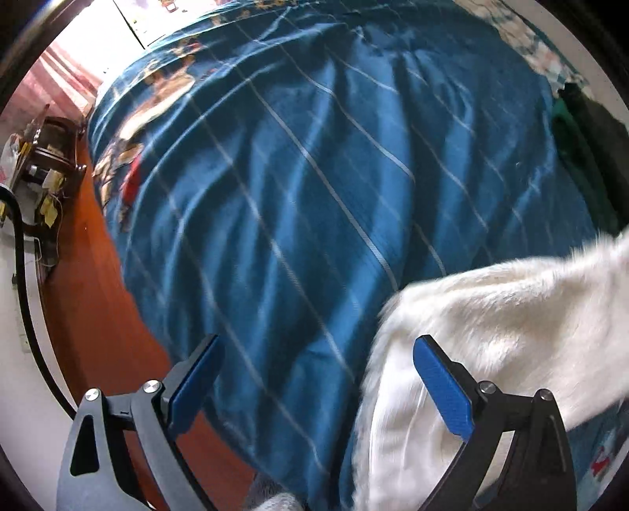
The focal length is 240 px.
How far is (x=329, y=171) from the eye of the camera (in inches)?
8.05

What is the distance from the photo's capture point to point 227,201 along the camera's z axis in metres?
0.201

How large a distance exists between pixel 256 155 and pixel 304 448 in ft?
0.910

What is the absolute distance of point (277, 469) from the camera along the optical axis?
0.178 m

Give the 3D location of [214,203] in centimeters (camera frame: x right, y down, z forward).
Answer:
(-8.4, -5.8, 19.9)

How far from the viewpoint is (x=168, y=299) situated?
0.630ft

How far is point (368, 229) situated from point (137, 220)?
0.746ft

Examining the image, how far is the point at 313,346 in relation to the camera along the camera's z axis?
0.632 ft

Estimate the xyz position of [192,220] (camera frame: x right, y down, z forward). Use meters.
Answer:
(-0.103, -0.042, 0.194)

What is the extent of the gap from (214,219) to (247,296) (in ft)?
0.241

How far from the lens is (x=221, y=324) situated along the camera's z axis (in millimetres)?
192

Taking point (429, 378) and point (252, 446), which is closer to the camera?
point (429, 378)

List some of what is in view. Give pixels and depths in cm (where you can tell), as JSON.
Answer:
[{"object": "blue striped sheet", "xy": [314, 177], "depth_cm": 20.2}, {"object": "orange-red floor", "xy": [94, 283]}, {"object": "white fluffy towel", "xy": [491, 314]}]

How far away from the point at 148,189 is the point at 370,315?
0.245 metres

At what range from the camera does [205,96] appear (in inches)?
8.04

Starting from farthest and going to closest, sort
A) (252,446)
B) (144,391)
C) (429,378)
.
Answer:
1. (252,446)
2. (429,378)
3. (144,391)

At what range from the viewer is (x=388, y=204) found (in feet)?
0.653

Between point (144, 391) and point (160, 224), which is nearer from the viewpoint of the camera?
point (144, 391)
